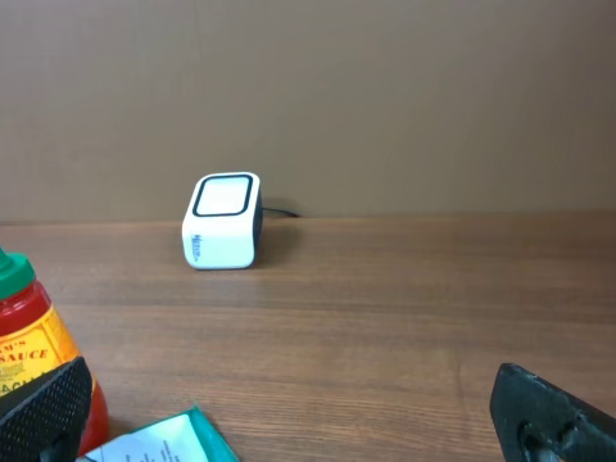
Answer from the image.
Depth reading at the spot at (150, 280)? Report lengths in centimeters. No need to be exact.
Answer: ~51 cm
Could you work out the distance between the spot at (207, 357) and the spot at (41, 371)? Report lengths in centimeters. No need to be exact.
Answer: ~15 cm
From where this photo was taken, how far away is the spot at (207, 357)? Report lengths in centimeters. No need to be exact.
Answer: ~38 cm
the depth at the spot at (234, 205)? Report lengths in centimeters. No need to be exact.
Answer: ~52 cm
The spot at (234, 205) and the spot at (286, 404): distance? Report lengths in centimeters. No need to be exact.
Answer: ~27 cm
